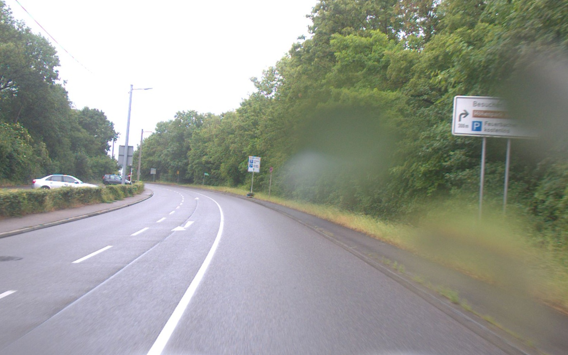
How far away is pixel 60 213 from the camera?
24.0m

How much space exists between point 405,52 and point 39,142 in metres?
65.9

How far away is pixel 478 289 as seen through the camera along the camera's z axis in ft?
27.3

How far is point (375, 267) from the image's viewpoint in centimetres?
1110

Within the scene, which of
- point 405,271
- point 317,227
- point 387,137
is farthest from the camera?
point 387,137

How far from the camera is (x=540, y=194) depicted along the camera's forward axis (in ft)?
47.6

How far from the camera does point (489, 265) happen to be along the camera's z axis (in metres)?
9.50

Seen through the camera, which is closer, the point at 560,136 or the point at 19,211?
the point at 560,136

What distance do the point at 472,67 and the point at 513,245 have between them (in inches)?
279

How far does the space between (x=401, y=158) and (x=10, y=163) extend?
47826 mm

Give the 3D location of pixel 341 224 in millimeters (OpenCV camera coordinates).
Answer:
(2185, 1733, 22158)

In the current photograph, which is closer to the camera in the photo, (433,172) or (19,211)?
(433,172)

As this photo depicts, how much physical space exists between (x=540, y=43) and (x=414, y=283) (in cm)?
637

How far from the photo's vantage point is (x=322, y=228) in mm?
19895

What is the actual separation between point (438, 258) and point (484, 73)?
7.36 metres

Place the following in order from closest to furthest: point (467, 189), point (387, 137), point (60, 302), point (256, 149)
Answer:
1. point (60, 302)
2. point (467, 189)
3. point (387, 137)
4. point (256, 149)

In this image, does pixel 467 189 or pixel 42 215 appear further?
pixel 42 215

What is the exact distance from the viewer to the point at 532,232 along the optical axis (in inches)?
512

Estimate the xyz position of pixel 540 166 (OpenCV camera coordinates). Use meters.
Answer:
(6.98, -0.28, 15.83)

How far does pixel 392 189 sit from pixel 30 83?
2294 inches

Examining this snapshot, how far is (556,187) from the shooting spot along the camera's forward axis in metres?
13.7

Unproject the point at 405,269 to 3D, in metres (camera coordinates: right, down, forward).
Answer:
(2.06, 1.49, 9.87)

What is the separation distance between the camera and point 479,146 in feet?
59.8
